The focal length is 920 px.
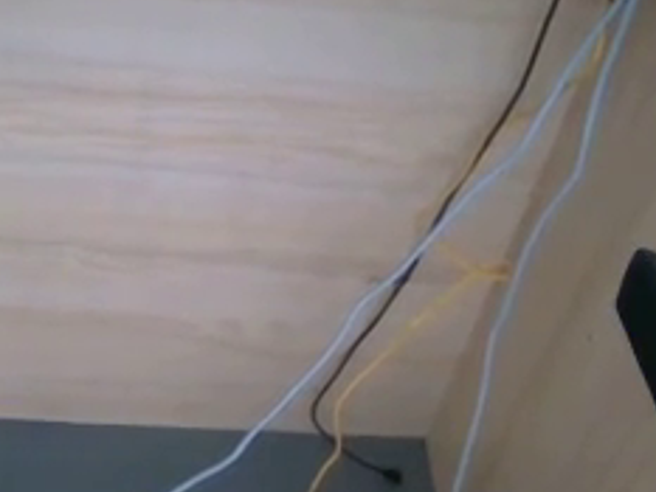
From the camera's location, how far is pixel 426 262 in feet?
3.488

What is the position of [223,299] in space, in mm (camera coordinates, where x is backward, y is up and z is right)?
(-1078, -64, -120)

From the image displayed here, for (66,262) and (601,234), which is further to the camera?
(66,262)

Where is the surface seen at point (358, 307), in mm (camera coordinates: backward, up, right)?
(-1110, -75, 33)

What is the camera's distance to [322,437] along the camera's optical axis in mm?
1239

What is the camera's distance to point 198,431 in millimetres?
1211

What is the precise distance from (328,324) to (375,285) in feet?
0.262

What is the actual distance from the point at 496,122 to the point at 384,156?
111 millimetres

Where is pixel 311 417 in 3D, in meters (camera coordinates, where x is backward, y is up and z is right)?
(-1.223, -0.225, -0.024)

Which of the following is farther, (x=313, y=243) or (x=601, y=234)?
(x=313, y=243)

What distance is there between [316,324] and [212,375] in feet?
0.494

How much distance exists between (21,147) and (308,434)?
21.46 inches

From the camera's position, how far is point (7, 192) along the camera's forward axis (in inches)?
37.31

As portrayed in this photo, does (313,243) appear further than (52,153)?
Yes

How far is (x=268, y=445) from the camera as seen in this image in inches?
47.74

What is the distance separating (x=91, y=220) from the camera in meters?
0.985

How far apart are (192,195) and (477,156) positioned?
287 mm

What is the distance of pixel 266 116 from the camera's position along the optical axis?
928mm

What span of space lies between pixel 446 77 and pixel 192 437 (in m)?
0.565

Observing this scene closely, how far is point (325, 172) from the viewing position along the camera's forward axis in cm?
97.7

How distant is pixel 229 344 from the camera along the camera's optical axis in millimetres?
1130
